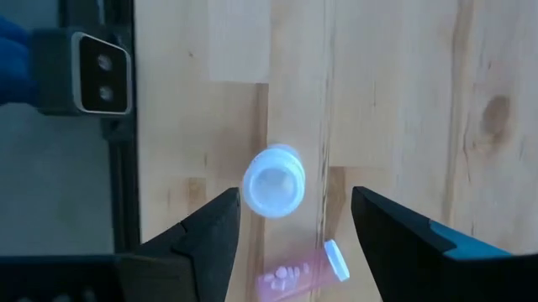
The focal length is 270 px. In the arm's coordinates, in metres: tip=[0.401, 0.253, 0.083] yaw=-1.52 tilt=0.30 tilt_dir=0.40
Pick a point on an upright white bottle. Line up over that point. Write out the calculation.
Upright white bottle: pixel (273, 181)
Going straight down, the gripper lands at: (300, 186)
Error right in the picture ≈ -0.013 m
Error up in the picture ≈ 0.003 m
Picture right, in the arm's axes = (cos(yaw), sin(yaw)) = (cos(-1.52), sin(-1.52)) = (0.051, -0.999)
Picture up, in the arm's axes = (-sin(yaw), cos(yaw)) = (0.999, 0.051)
Move = error right × picture right + error up × picture up = -0.013 × (0.051, -0.999) + 0.003 × (0.999, 0.051) = (0.002, 0.013) m
New position = tip + move = (0.401, 0.253) + (0.002, 0.013) = (0.403, 0.266) m
Distance to move = √(0.002² + 0.013²) = 0.013 m
Lined up before the move (within 0.02 m)? 0.013 < 0.02, so yes
